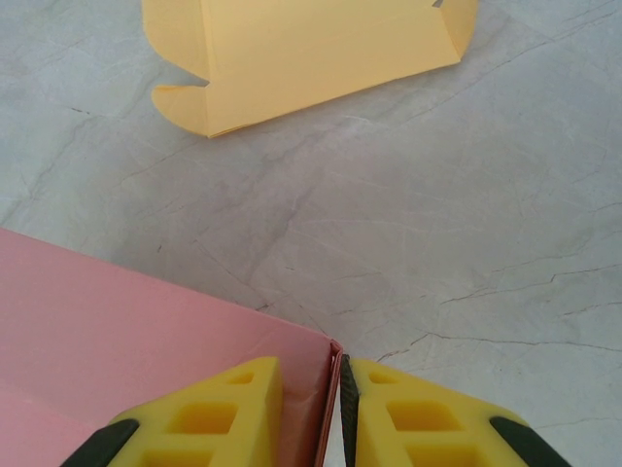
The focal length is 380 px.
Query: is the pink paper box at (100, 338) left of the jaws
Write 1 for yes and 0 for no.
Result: 1
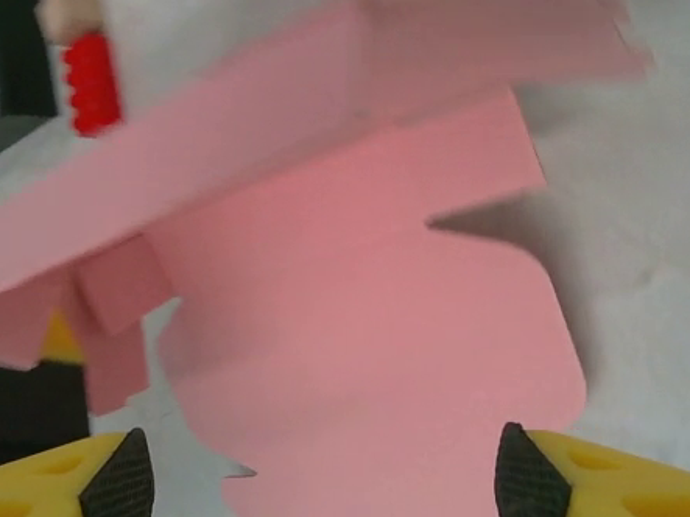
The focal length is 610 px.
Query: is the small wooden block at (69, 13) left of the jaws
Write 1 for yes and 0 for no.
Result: 1
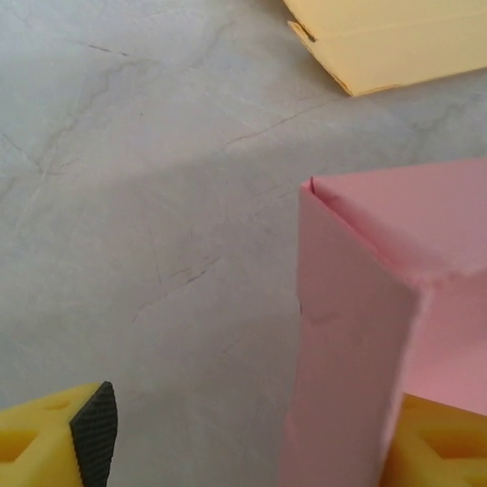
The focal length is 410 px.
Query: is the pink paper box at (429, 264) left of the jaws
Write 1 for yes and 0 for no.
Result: 0
